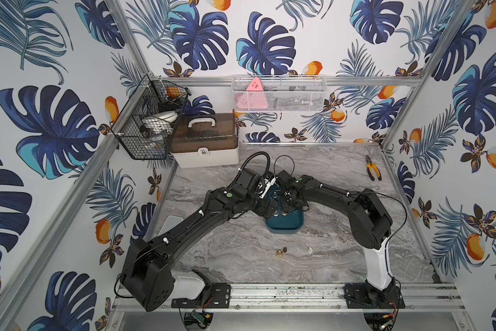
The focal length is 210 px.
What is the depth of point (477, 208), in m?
0.693
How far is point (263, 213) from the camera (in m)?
0.716
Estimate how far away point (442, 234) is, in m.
0.844
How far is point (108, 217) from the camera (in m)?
0.726
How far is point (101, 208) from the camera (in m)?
0.694
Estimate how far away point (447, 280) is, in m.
0.828
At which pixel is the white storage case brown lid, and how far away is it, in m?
(202, 140), 1.041 m
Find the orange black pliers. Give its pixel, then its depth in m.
(370, 166), 1.135 m
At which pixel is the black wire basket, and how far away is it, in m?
(144, 127), 0.853 m
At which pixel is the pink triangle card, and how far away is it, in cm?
(254, 93), 94.2 cm
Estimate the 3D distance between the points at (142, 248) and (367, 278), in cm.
62.9
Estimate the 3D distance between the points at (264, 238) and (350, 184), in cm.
50.3
